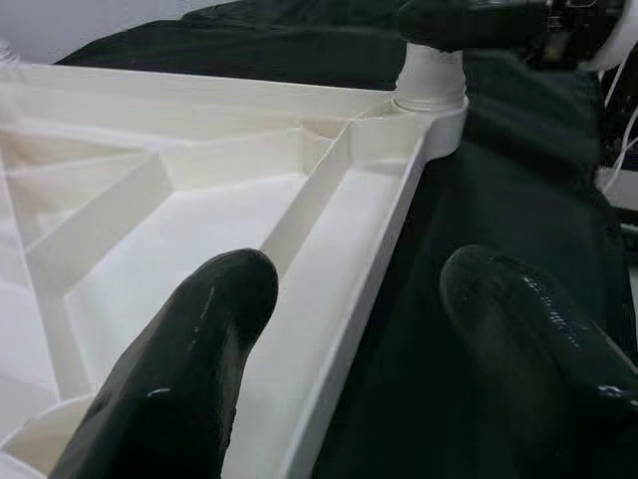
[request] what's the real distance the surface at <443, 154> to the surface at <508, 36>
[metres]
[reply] 0.095 m
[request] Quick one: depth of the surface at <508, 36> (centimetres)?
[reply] 22.6 cm
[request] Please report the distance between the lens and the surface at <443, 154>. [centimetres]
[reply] 30.7 cm
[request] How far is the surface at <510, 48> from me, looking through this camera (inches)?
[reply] 9.1 in
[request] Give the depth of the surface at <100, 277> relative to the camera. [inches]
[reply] 8.9 in
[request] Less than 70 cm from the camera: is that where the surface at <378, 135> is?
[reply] yep
